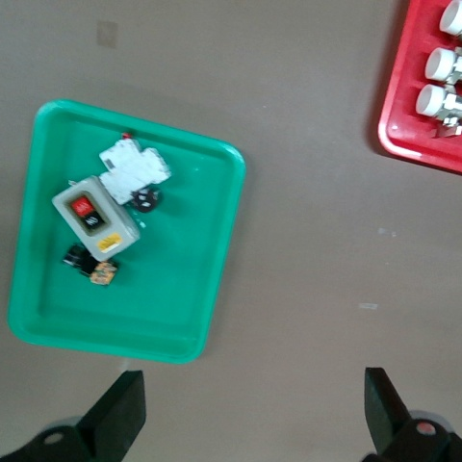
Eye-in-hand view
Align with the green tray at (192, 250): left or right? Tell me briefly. Hmm, left.
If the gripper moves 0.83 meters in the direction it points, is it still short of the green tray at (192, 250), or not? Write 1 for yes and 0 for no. 0
